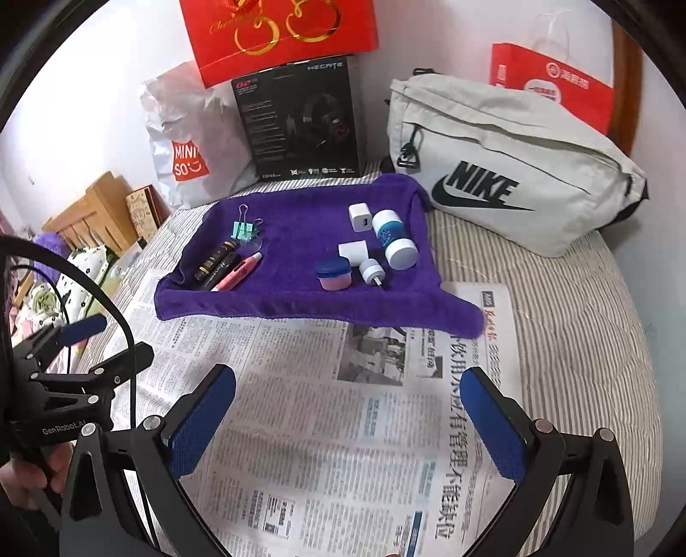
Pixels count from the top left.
What is the distance between the camera and the spot at column 328, row 490 in inches? Format: JSON
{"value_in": 6.6}
What is the distance between the camera and the towel at column 300, row 300 in inches? Format: JSON
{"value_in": 10.0}
What is the distance between the camera and the spot at column 199, row 199 in inches? Format: JSON
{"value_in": 18.2}
What is the distance between the camera and the spot at column 299, row 321 in inches? Format: JSON
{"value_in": 11.0}
What is the distance between the camera and the spot at column 305, row 113 in inches? Format: JSON
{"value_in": 14.5}
What is the distance between the camera and the spot at column 475, row 82 in inches? Format: JSON
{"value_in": 9.8}
Would you say the spot at column 147, row 351 is behind the spot at column 540, row 377, depth-wise, from the camera's view? Format: JSON
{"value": false}
So how far is the towel at column 300, row 300 from the spot at column 199, row 199 in inches? Format: JSON
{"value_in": 15.5}
